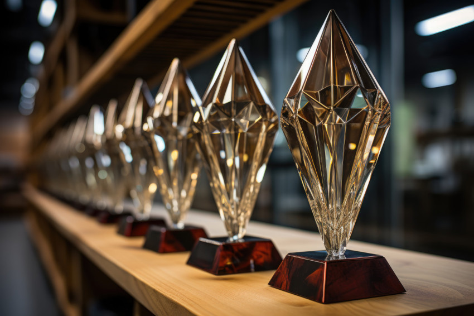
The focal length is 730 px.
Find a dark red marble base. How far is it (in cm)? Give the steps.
Position in the image: (336, 277)
Edges: (274, 274), (397, 279)
Size in pixels = √((397 − 274)² + (279 − 274)²) = 123 px
Real size ≈ 12.6 cm
Depth = focal length × real size ÷ size in pixels = 730 × 12.6 ÷ 123 = 74.8 cm
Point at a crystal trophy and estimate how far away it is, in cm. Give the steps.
Position in the image: (335, 166)
Edges: (331, 10), (335, 300)
Size in pixels = √((335 − 331)² + (300 − 10)²) = 290 px
Real size ≈ 30.0 cm
Depth = focal length × real size ÷ size in pixels = 730 × 30.0 ÷ 290 = 75.5 cm
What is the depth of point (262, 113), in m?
0.881
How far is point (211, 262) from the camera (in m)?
0.870
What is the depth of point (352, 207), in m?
0.771
